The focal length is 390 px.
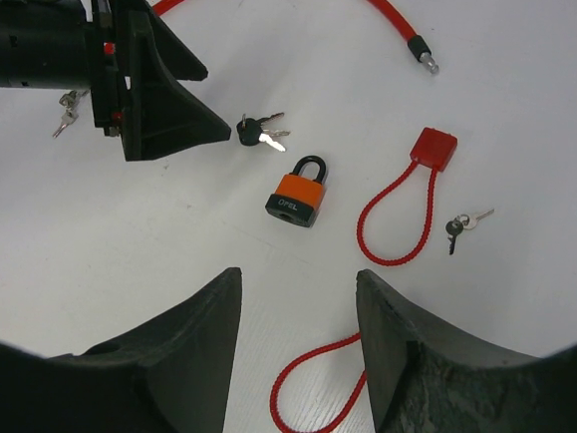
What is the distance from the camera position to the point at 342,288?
1.139 feet

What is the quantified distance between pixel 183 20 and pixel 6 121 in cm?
27.5

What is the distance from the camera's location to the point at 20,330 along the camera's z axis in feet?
1.348

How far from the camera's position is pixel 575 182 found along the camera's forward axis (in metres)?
0.334

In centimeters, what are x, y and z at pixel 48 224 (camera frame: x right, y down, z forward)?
(-27.6, 1.0, 45.4)

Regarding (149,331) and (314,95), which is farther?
(314,95)

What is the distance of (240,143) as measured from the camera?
432 millimetres

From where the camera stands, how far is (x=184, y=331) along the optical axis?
0.281 ft

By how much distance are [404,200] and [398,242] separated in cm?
4.3

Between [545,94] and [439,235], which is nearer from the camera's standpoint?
[439,235]

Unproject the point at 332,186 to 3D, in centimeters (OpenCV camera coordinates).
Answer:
(4.3, -3.0, 38.7)

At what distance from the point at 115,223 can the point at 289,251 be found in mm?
202

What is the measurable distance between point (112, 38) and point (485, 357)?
0.918 ft

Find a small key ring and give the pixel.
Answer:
[459, 225]

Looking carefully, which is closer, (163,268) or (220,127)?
(220,127)

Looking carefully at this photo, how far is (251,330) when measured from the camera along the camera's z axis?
352mm

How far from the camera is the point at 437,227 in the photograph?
34.7cm

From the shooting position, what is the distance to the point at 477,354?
0.068 meters
